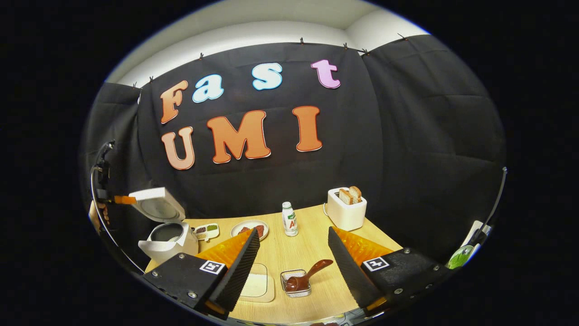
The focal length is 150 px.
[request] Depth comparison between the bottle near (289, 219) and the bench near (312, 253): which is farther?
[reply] bottle
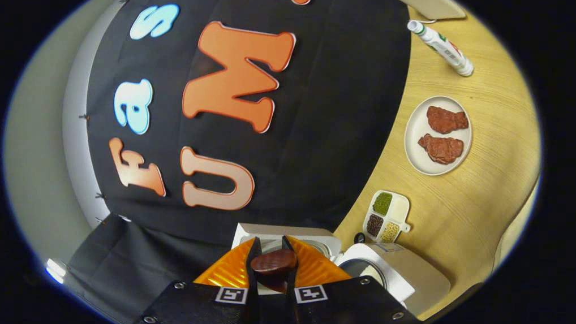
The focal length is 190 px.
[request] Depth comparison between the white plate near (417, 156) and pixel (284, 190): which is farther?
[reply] pixel (284, 190)
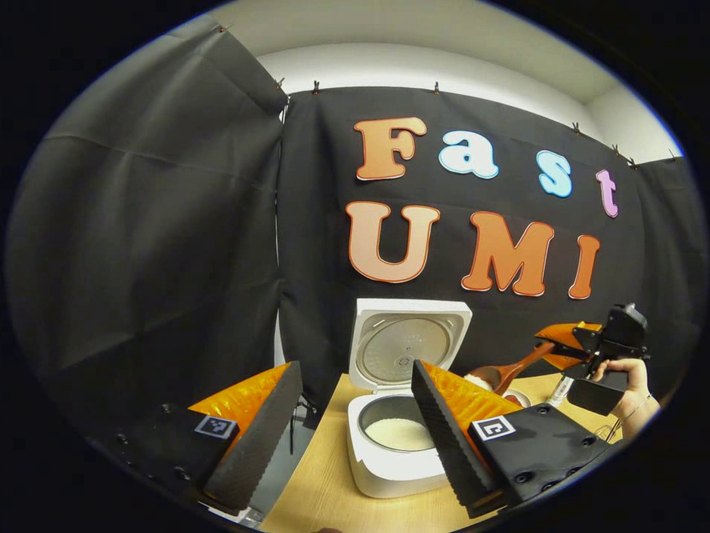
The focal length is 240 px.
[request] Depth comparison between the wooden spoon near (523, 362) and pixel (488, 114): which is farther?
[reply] pixel (488, 114)
